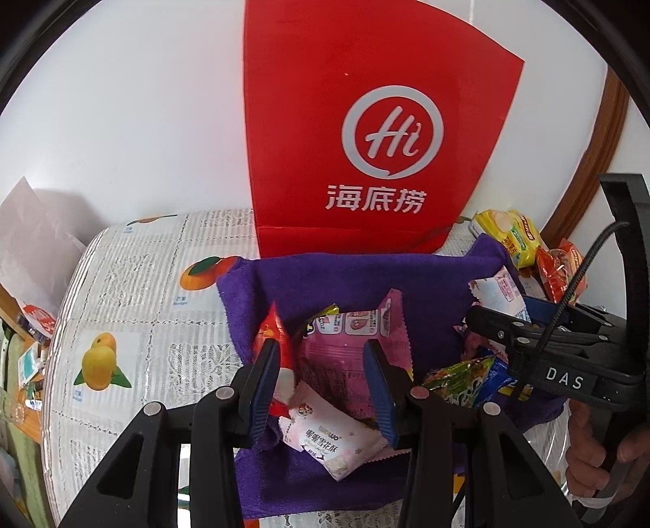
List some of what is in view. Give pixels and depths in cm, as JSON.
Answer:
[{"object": "pink packet", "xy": [345, 345], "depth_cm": 15.4}, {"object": "white-pink packet", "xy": [329, 439], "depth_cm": 14.3}, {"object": "fruit-print tablecloth", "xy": [142, 284], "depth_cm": 23.6}, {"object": "purple cloth-lined basket", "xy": [333, 280], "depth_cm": 24.0}, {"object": "red packet", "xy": [274, 323], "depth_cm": 17.5}, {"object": "red paper bag", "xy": [366, 130], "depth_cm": 15.9}]

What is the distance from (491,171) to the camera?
1.060 feet

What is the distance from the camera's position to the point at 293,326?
0.219m

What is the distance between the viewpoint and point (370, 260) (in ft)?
0.802

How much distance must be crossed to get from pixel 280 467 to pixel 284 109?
251 mm

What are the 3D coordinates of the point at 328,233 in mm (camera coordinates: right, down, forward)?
(7, -48, 245)

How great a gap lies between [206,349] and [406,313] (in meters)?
0.200

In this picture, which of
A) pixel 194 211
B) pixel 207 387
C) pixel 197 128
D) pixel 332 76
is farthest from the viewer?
pixel 194 211

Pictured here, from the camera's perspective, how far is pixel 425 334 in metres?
0.233

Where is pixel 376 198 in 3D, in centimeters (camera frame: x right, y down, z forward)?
(5.1, -7.6, 21.4)

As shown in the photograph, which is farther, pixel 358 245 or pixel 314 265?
pixel 358 245

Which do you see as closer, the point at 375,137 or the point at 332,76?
the point at 332,76

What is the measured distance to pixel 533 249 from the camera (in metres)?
0.305

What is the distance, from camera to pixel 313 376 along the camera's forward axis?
16.5cm

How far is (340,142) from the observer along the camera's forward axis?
16.6cm

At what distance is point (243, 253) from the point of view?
0.282m

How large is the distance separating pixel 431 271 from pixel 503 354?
12.6 centimetres

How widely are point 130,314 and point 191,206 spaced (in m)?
0.177
